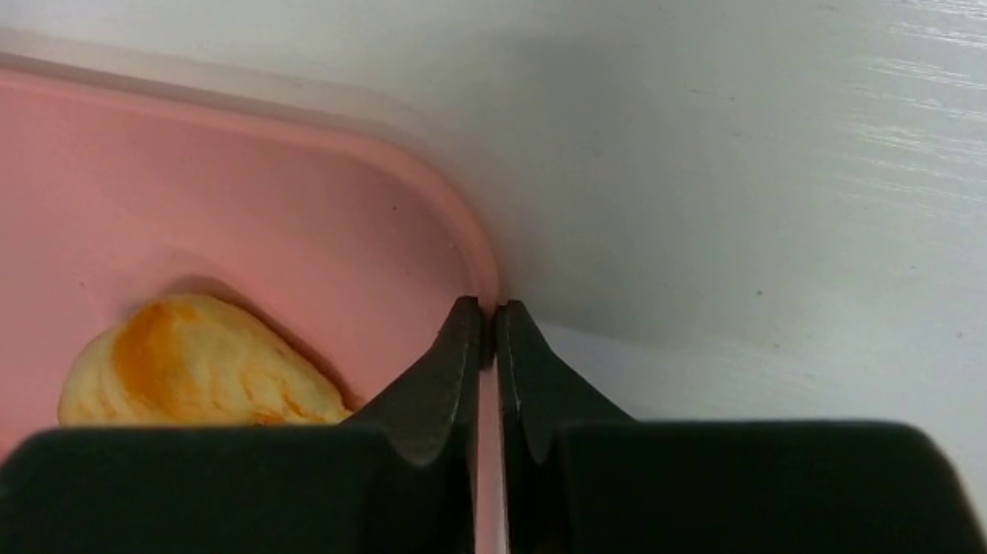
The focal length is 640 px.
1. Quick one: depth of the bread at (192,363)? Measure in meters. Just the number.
0.177
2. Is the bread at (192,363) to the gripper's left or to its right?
left
